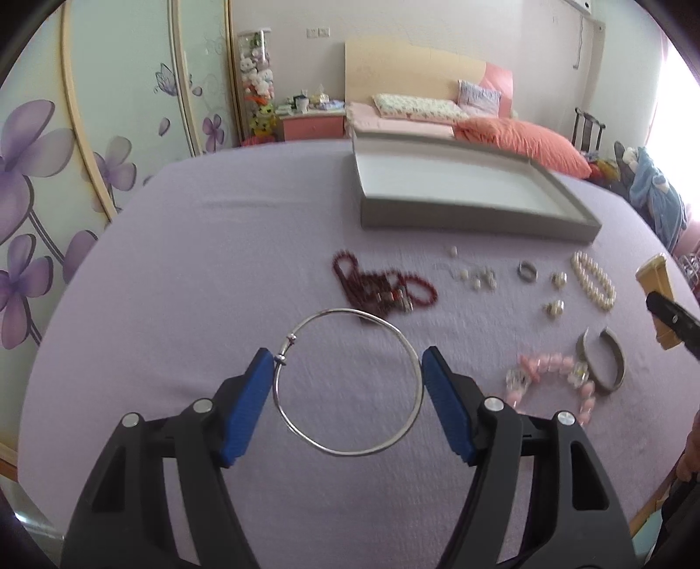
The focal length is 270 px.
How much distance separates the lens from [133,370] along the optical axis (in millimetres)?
142

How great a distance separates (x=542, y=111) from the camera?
1.750 m

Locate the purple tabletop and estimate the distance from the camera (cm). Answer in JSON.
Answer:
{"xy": [197, 262], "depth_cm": 21.3}

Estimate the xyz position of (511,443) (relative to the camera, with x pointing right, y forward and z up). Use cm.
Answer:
(4.3, 5.2, -4.1)

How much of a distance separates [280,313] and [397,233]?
0.128 m

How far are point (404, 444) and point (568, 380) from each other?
135 millimetres

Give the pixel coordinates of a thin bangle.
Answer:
(348, 381)

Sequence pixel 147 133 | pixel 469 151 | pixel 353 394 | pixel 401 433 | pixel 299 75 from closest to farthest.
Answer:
1. pixel 401 433
2. pixel 353 394
3. pixel 469 151
4. pixel 147 133
5. pixel 299 75

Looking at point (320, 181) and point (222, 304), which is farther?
point (320, 181)

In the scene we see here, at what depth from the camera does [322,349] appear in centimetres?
16.3

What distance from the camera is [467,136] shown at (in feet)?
4.077

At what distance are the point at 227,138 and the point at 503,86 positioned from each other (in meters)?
2.339

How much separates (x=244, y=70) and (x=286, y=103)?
0.463 m

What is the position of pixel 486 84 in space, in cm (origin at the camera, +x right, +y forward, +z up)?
(116.6, 157.2, 170.9)

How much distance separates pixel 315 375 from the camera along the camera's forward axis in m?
0.152

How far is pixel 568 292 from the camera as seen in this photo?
19.8cm

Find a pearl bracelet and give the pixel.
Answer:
(595,280)

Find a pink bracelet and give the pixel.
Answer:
(551, 381)

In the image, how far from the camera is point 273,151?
380mm

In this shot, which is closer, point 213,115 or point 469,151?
point 469,151

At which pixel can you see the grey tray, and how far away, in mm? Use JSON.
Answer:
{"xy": [472, 219], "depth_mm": 235}

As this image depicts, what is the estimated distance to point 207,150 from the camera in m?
1.350
